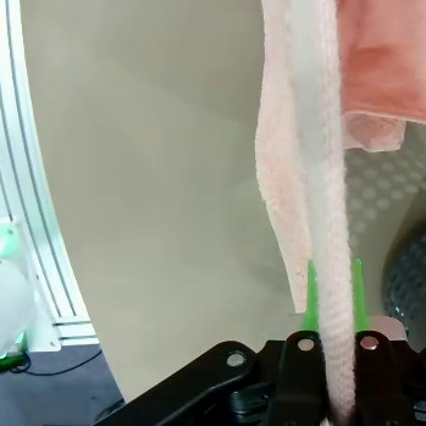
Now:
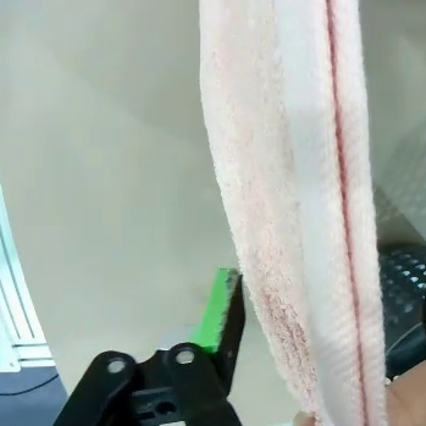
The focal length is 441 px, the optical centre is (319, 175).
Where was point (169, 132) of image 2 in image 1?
[219, 100]
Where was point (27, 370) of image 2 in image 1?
[68, 349]
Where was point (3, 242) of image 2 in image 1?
[43, 219]
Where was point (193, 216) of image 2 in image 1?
[245, 187]
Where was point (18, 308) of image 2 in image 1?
[60, 286]
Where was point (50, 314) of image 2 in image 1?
[95, 291]
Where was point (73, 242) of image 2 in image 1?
[119, 216]
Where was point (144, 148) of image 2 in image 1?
[194, 117]
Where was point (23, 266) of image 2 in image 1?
[66, 243]
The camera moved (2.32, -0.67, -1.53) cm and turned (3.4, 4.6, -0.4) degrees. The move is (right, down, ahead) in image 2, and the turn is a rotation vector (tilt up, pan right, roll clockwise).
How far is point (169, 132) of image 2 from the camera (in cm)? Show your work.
Same point in image 1: (219, 100)
Lens distortion: too large to triangulate
Depth ≈ 46.5 cm
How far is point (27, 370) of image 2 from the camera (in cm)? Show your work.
Same point in image 1: (68, 349)
Lens distortion: too large to triangulate
Depth ≈ 137.7 cm
